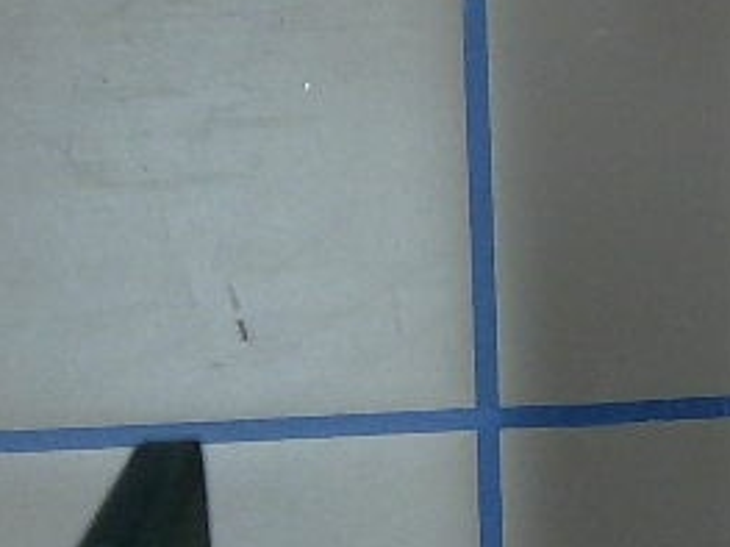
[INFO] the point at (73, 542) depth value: 59 centimetres
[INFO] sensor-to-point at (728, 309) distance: 54 centimetres
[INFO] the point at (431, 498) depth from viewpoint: 57 centimetres
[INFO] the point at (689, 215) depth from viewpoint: 53 centimetres
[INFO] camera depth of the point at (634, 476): 57 centimetres
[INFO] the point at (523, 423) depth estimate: 56 centimetres
